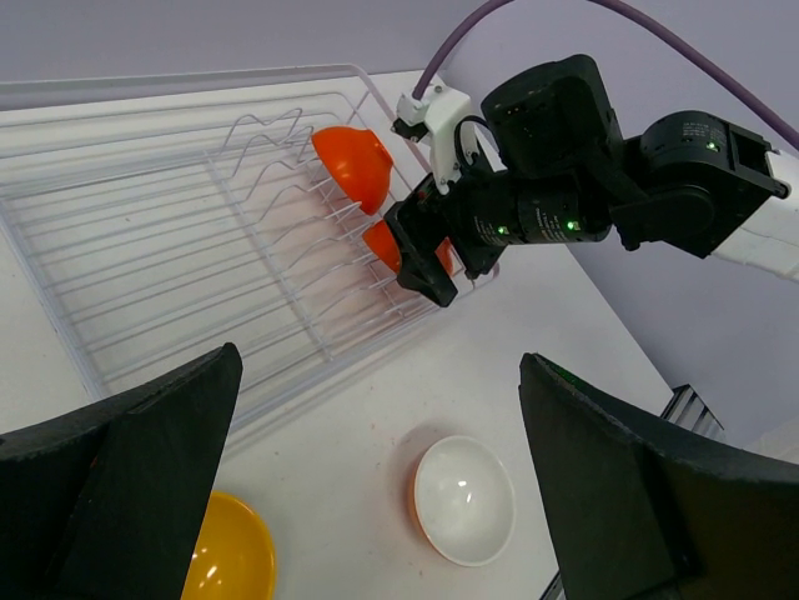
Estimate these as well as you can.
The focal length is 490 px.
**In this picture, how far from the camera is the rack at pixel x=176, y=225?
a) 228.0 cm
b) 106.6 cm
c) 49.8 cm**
c) 49.8 cm

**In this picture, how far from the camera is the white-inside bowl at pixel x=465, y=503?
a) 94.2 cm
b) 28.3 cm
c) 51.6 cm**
c) 51.6 cm

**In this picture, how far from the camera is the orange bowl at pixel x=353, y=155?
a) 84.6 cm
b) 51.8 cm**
b) 51.8 cm

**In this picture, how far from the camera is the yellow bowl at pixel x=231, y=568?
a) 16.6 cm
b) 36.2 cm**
b) 36.2 cm

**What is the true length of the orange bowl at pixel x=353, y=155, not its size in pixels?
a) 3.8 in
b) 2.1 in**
a) 3.8 in

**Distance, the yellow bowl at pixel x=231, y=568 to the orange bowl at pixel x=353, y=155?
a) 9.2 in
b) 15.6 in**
b) 15.6 in

